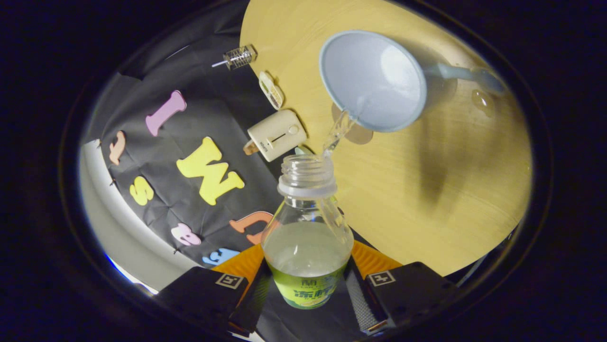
Input: Is the spot at pixel (282, 254) at less than 16 cm from the camera? (yes/no)
Output: Yes
Input: what's the real distance the spot at pixel (282, 254) to the spot at pixel (289, 266)
I need it in centimetres.
Output: It comes to 1.1 cm.
Input: which one is more distant the spot at pixel (252, 183) or the spot at pixel (387, 273)
Output: My answer is the spot at pixel (252, 183).
Input: Estimate the camera's range to the spot at pixel (262, 111). I need it in centimetres.
Output: 67.5 cm or so.
Input: Answer this for the image: the spot at pixel (183, 128) closer to the camera than the spot at pixel (185, 179)? (yes/no)
Output: Yes
Input: Looking at this photo, what's the depth of the spot at pixel (289, 266) (centimetres)?
Output: Approximately 7.7 cm.
Input: What distance separates the spot at pixel (252, 183) from the spot at pixel (183, 128) (centimetres)?
Output: The distance is about 54.7 cm.
